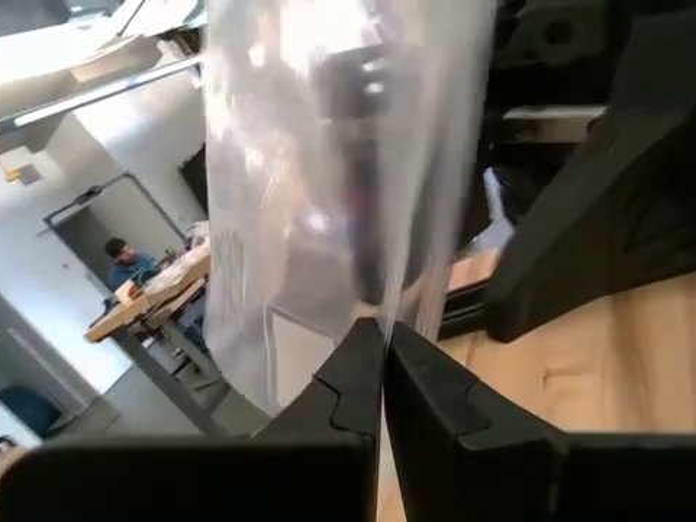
Between point (x=540, y=428) and point (x=13, y=393), which is further from where the shot was taken? Reply in plain English.

Probably point (x=13, y=393).

Between point (x=632, y=309) and point (x=138, y=284), which is further from where the shot was taken? Reply in plain English.

Probably point (x=138, y=284).

Between point (x=16, y=206) and point (x=6, y=29), which is further from where the shot was taken? Reply in plain English.

Probably point (x=16, y=206).

